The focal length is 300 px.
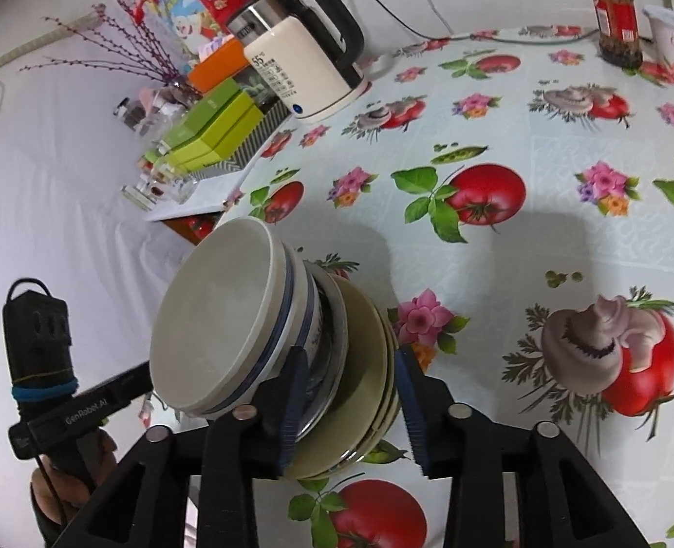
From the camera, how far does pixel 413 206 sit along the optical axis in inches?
9.70

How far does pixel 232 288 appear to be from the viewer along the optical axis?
17.6 cm

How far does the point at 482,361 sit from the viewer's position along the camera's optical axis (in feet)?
0.517

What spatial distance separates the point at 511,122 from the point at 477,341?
8.46 inches

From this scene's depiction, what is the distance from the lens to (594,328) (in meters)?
0.123

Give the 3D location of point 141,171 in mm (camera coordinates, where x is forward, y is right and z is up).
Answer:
(902, -733, 382)

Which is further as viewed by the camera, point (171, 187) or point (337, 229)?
point (171, 187)

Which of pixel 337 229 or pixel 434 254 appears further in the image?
pixel 337 229

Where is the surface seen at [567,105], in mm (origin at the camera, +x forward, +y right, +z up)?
(197, 228, 170)

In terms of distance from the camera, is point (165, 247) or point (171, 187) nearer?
point (171, 187)

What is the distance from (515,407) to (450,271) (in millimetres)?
103

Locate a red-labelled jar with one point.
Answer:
(616, 18)

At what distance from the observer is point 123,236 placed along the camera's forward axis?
35.96 inches

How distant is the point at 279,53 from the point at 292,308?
0.408 metres

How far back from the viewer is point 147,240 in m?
0.993

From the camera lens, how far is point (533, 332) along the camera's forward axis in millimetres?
147

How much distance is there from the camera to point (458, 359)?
0.166 metres

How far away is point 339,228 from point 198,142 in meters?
0.412
